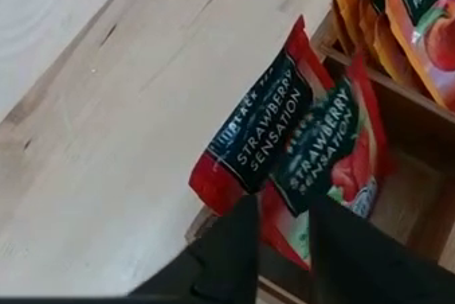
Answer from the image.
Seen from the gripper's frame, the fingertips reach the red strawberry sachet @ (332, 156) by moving 16 mm to the right, 4 mm up and 29 mm forward.
